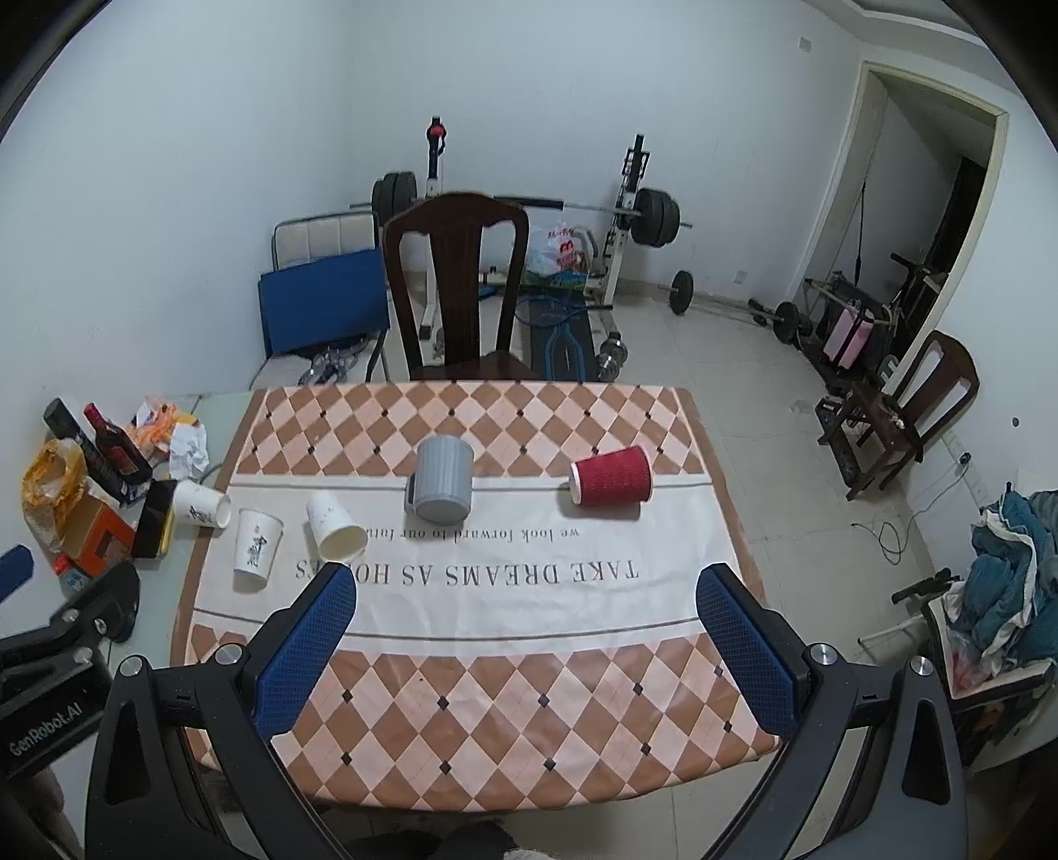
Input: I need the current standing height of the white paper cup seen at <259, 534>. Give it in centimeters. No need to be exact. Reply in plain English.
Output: I'd say 7cm.
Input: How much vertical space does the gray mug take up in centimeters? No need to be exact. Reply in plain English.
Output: I'd say 9cm.
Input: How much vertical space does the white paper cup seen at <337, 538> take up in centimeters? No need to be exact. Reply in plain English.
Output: Its top is 7cm up.
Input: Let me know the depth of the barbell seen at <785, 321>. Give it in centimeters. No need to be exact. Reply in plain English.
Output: It's 242cm away.
